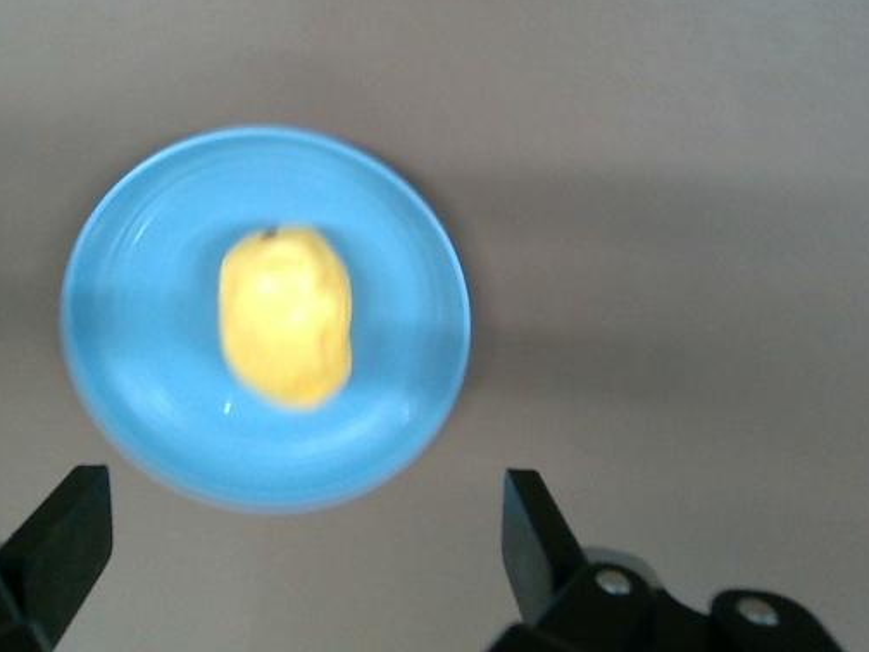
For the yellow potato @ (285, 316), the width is 0.059 meters.
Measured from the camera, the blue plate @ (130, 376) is 0.346 meters away.
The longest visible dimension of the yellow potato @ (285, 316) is 0.086 meters.
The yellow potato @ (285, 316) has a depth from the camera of 0.292 meters.
